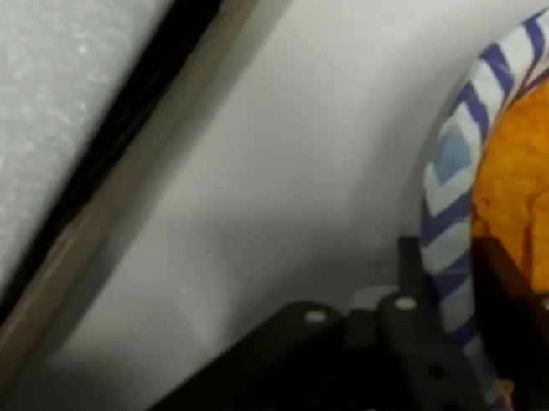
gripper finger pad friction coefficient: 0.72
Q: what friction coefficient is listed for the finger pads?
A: The finger pad friction coefficient is listed as 0.72.
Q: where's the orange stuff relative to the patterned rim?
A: Inside the rim
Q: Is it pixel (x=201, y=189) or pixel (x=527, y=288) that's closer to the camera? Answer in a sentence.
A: It looks like pixel (x=527, y=288) is nearer.
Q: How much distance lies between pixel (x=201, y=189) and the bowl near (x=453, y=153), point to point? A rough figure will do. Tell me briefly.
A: roughly 7 centimetres
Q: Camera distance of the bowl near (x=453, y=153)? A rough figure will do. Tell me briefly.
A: Roughly 13 centimetres from the viewpoint.
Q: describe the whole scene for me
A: A black gripper at the bottom has its fingers on either side of a white rim with blue-purple markings, and something orange is inside it. The surface below is smooth and pale. On the left there's a tan edge, a dark gap and a speckled light grey surface, and the image is fairly blurry.
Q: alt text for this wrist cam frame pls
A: A dark gripper closes on the patterned rim of a bowl-like container with orange contents, over a pale surface.
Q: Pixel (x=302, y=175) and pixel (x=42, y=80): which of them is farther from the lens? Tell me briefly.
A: Pixel (x=302, y=175).
